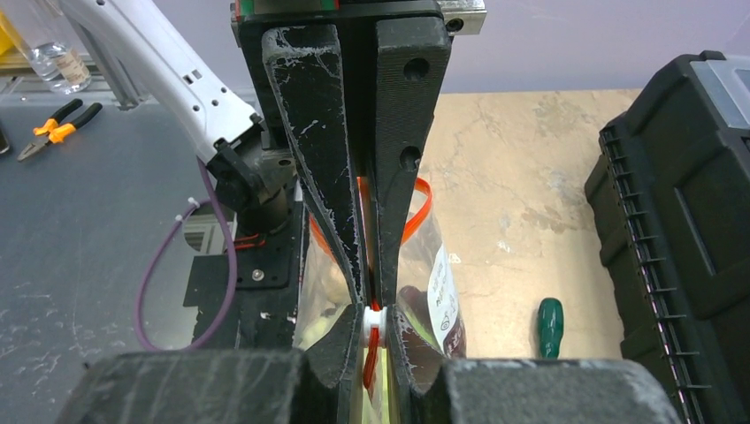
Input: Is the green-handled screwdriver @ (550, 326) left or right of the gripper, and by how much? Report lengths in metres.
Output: Around 0.183 m right.
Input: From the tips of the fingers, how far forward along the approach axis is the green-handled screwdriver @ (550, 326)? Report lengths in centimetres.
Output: 13.6 cm more.
